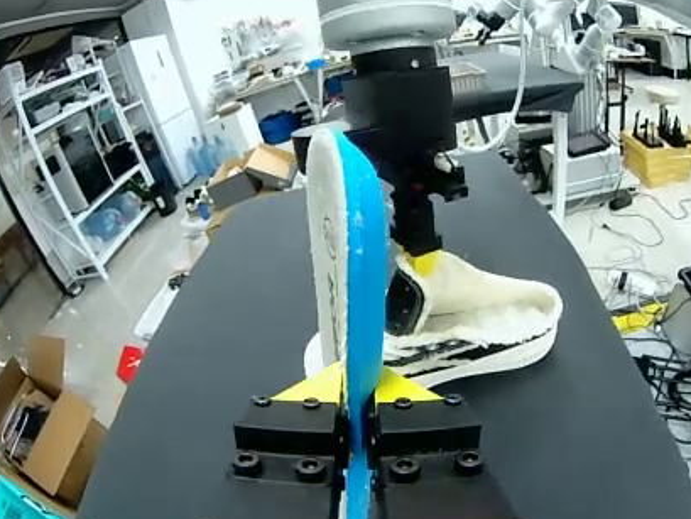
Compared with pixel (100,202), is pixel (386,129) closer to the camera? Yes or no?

yes

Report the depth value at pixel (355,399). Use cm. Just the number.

9.6

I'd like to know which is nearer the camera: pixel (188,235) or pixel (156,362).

pixel (156,362)

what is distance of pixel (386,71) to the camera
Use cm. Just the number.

20.6

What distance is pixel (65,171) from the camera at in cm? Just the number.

214.4

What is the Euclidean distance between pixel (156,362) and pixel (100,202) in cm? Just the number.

278.9

